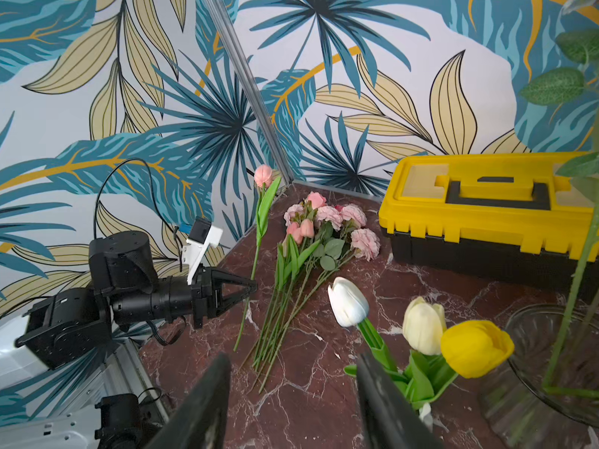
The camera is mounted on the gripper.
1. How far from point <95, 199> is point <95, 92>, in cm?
approximately 22.4 cm
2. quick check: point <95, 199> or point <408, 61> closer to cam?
point <408, 61>
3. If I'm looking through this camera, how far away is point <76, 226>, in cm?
approximately 57.4 cm
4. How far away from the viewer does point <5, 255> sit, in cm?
approximately 50.0 cm
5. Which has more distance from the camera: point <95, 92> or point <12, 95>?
point <95, 92>
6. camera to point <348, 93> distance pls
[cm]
approximately 63.1 cm
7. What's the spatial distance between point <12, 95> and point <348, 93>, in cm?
approximately 68.8 cm
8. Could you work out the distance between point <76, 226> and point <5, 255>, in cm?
approximately 12.5 cm
